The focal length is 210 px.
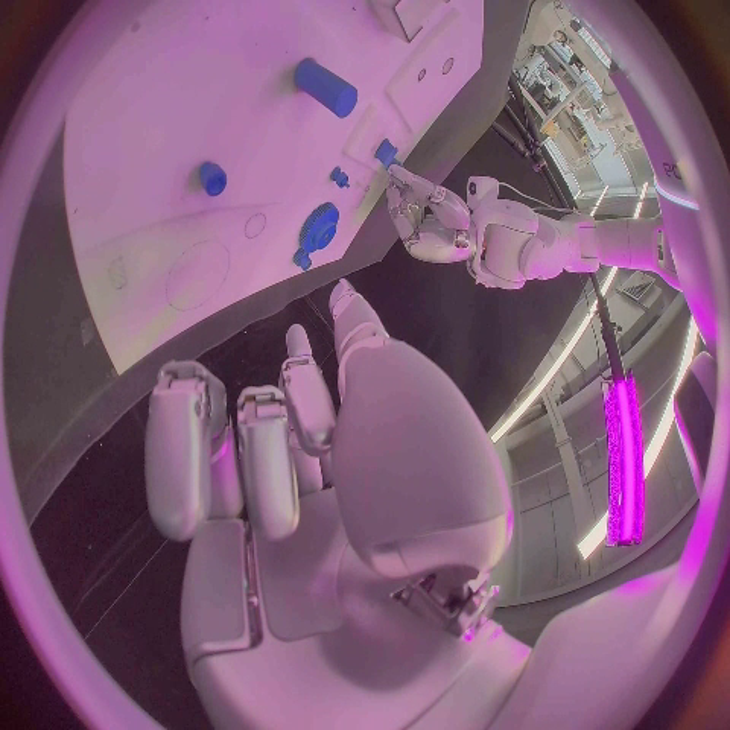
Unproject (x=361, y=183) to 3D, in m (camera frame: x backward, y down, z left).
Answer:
(-0.246, -0.205, -0.004)

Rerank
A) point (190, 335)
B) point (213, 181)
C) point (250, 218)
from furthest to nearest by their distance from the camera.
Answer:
1. point (190, 335)
2. point (250, 218)
3. point (213, 181)

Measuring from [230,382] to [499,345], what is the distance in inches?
52.11

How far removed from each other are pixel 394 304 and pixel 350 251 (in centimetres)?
63.0

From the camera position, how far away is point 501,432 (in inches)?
76.70

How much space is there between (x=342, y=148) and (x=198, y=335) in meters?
0.23

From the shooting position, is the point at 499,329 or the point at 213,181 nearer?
the point at 213,181

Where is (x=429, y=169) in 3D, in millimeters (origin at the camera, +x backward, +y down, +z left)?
(-391, -377, -172)

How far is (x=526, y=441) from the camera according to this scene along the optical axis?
202.6 cm

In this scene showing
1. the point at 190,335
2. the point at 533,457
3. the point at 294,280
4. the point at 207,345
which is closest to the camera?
the point at 190,335

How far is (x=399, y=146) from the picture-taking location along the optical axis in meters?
0.22

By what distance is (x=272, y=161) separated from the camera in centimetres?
11.9

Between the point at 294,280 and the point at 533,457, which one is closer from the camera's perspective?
the point at 294,280

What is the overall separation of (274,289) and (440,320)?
931 mm

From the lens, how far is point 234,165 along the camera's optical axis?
9.6cm

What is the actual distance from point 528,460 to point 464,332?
2.16 meters

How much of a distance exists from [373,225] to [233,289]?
0.34 m

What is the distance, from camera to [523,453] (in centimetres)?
202.6

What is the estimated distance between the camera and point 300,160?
0.14 meters

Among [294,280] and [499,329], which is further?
[499,329]

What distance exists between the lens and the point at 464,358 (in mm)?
1063

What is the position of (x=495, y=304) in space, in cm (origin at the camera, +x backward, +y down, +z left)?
(-93.9, -25.8, -73.2)

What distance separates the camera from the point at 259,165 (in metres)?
0.11
